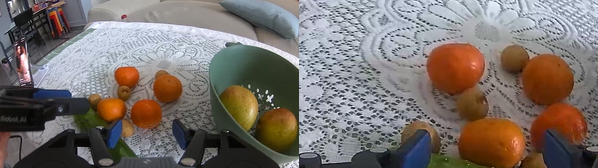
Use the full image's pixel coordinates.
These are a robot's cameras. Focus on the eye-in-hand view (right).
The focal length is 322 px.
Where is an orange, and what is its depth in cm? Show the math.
Location: (491, 137)
Opposite edges: (459, 134), (526, 149)
Size in pixels = √((526 - 459)² + (149 - 134)²) = 69 px
Real size ≈ 4.5 cm
Depth = focal length · real size / size in pixels = 322 · 4.5 / 69 = 21.0 cm
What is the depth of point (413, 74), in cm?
27.5
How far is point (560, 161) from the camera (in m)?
0.117
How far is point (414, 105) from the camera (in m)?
0.250
